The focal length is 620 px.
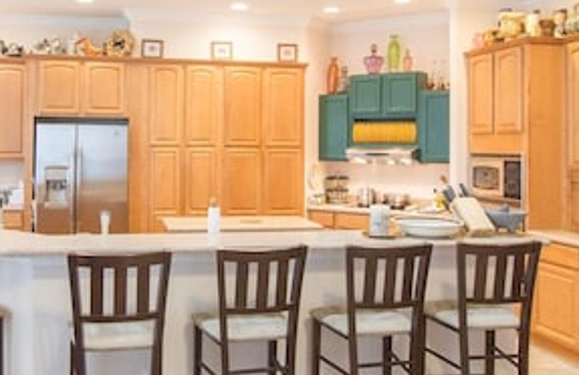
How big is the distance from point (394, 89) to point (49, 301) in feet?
15.4

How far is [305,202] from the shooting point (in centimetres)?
692

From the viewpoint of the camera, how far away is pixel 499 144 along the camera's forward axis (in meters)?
5.76

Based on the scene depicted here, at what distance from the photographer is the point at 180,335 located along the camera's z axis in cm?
318

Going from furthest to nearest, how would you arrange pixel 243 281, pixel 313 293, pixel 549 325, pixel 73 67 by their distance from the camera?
1. pixel 73 67
2. pixel 549 325
3. pixel 313 293
4. pixel 243 281

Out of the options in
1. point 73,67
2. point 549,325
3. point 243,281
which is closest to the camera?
point 243,281

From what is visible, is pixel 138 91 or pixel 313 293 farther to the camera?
pixel 138 91

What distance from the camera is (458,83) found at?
6283 millimetres

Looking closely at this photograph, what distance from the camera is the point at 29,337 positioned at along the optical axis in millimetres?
2958

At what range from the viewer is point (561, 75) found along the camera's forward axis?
5446 mm

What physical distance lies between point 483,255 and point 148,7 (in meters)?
4.44

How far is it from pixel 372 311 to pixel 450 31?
3.94m

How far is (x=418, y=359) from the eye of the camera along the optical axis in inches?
121

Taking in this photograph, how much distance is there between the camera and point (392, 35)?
23.0 feet

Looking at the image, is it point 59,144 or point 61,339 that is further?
point 59,144

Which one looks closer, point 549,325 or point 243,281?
point 243,281

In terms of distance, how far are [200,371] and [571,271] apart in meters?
3.05

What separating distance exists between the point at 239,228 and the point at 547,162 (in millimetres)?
2624

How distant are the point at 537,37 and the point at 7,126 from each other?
5.07 metres

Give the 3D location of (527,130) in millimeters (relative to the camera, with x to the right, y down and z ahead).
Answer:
(1933, -497, 5419)

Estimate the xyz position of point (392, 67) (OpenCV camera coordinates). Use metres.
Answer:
(1.10, -1.34, 6.94)

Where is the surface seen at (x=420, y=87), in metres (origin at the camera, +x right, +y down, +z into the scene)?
(1.34, -1.07, 6.69)

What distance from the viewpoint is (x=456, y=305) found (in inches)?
130
